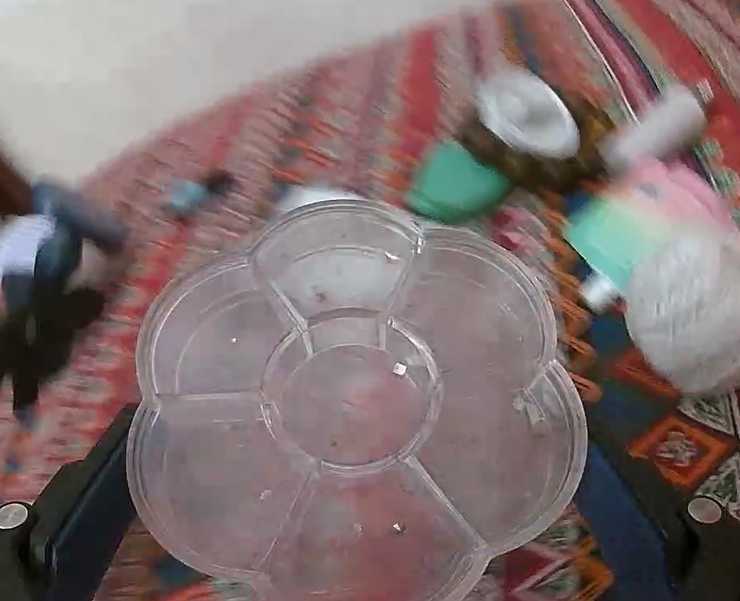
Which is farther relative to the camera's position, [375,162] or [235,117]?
[235,117]

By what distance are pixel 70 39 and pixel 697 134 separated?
81.6cm

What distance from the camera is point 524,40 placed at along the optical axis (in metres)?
0.396

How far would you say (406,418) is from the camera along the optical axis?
0.098m

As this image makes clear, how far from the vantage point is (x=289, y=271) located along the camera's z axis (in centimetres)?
10.6

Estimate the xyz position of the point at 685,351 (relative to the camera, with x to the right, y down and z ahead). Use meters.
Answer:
(0.118, 0.021, 0.160)

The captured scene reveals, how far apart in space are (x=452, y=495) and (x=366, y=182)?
0.950 feet

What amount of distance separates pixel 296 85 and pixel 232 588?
0.493 m

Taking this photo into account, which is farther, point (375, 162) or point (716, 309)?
point (375, 162)

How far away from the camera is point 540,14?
41.8cm

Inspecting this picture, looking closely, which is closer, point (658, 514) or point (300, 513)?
point (658, 514)

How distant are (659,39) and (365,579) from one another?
0.430m

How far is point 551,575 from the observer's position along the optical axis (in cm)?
16.3

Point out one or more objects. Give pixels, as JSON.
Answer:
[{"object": "clear flower-shaped tray", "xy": [353, 409]}]

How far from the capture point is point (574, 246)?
0.800 feet

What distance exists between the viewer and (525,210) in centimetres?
27.4

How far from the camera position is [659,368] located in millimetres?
174

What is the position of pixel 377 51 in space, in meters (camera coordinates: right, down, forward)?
(0.009, -0.268, 0.494)
